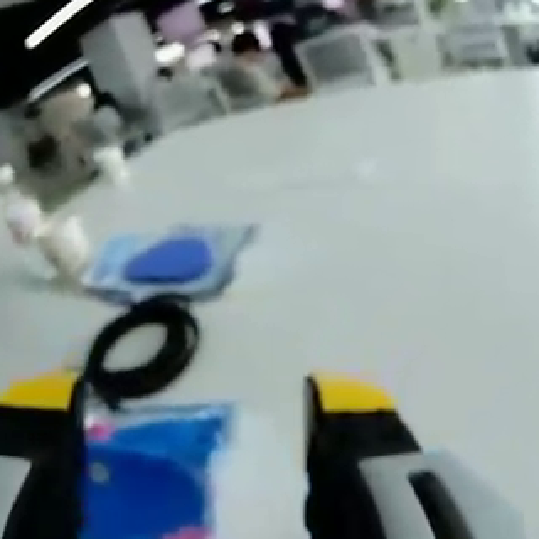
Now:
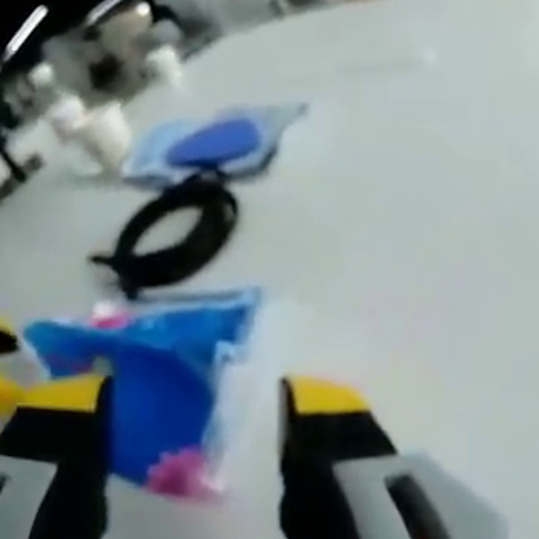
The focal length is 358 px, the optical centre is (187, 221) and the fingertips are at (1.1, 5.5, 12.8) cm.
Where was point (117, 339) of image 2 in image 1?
[112, 448]
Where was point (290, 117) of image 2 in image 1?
[240, 240]
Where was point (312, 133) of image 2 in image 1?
[263, 254]
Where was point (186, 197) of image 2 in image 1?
[149, 315]
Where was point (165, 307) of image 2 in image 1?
[147, 418]
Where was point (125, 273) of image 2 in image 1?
[102, 387]
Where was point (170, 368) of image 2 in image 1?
[167, 472]
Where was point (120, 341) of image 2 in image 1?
[116, 449]
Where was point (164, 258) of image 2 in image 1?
[136, 374]
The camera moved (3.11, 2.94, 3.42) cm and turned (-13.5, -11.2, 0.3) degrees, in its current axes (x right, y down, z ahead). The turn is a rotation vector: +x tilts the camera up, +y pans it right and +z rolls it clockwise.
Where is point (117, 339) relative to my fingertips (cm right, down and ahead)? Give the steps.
In image 1: (112, 448)
Lens distortion: too large to triangulate
Estimated depth ≈ 16.8 cm
Right of the camera ≈ -3.5 cm
Down from the camera ≈ 5.8 cm
From the fingertips = (right, down, depth) - fingertips = (-3.5, 5.8, 16.8) - (1.1, 5.5, 12.8) = (-4.6, 0.3, 4.0) cm
Between the fingers? no
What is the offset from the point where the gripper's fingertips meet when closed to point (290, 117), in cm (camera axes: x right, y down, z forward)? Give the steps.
In image 1: (240, 240)
Lens distortion: too large to triangulate
Estimated depth ≈ 32.0 cm
Right of the camera ≈ 9.8 cm
Down from the camera ≈ -9.9 cm
From the fingertips = (right, down, depth) - fingertips = (9.8, -9.9, 32.0) - (1.1, 5.5, 12.8) = (8.7, -15.4, 19.2) cm
Between the fingers? no
